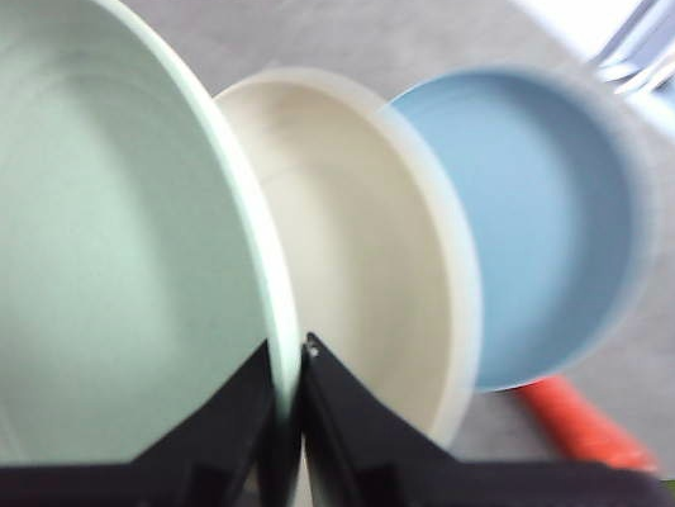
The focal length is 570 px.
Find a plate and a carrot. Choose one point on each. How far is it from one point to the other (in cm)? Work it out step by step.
Plate: pixel (540, 169), depth ~ 34.9 cm
Carrot: pixel (581, 431), depth ~ 39.8 cm
Offset across the image ~ 18.2 cm
Depth offset = 39.8 - 34.9 = 4.9 cm
Total distance = sqrt(offset across the image**2 + depth offset**2) = sqrt(18.2**2 + 4.9**2) = 18.8 cm
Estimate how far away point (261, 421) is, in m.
0.09
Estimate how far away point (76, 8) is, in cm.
14.2
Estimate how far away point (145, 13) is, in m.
0.57
